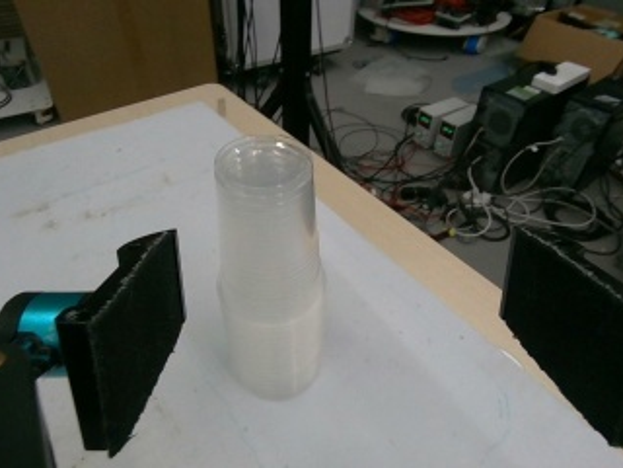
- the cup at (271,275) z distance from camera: 0.226 m
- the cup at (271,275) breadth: 0.056 m
